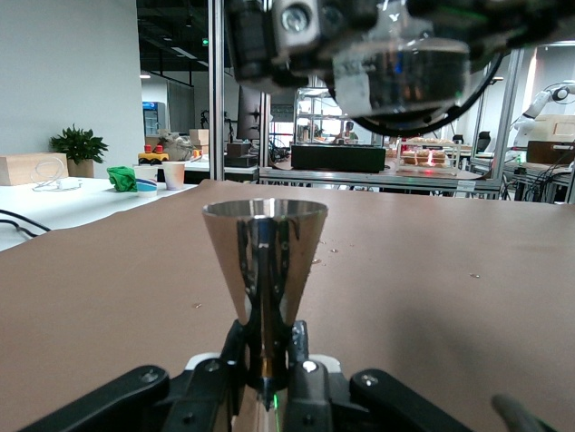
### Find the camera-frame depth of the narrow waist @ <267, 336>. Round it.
0.12 m.

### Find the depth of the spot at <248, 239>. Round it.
0.11 m.

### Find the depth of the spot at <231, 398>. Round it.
0.12 m.

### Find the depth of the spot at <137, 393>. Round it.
0.10 m.

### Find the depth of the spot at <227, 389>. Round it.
0.11 m.

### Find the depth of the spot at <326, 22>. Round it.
0.17 m.

